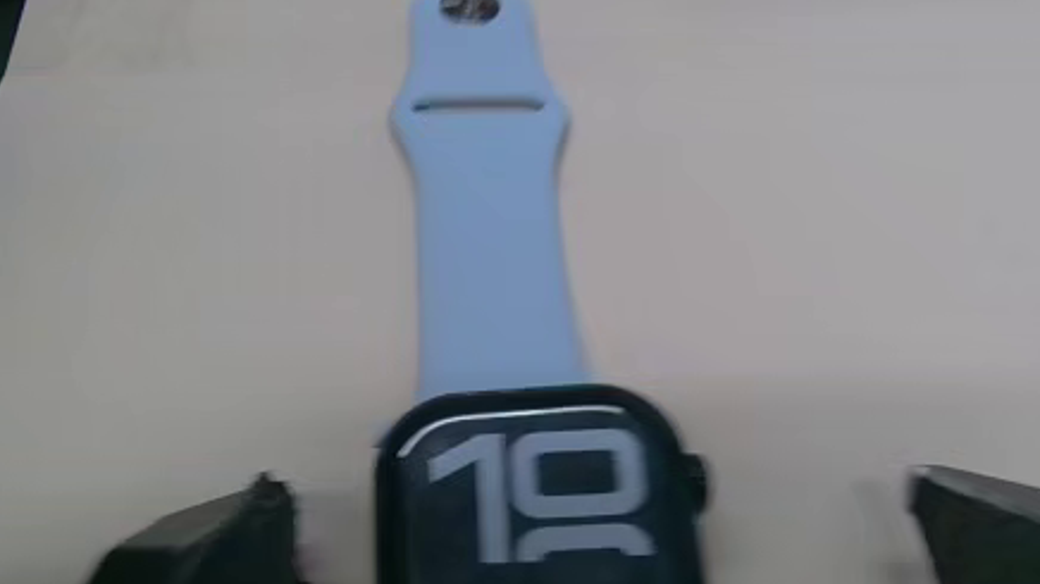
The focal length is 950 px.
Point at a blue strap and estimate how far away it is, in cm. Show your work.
Location: (483, 122)
Endpoints: (415, 190), (555, 177)
Apparent span = √((555 − 415)² + (190 − 177)²) = 141 px
True span ≈ 2.0 cm
Depth = focal length × true span / apparent span = 950 × 2.0 / 141 = 13.5 cm
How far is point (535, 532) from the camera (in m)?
0.096
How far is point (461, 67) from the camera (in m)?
0.144
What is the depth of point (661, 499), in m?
0.098
